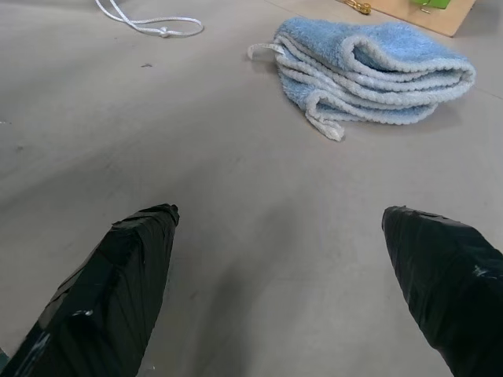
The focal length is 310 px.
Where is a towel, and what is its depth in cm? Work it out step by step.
Position in the image: (385, 72)
Endpoints: (280, 77), (470, 86)
Size in the image = sqrt((470 - 280)**2 + (86 - 77)**2) = 190 px
True size ~ 14.6 cm
Depth = focal length * true size / size in the image = 310 * 14.6 / 190 = 23.8 cm
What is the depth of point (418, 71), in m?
0.228
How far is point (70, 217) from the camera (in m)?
0.151
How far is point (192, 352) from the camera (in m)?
0.118
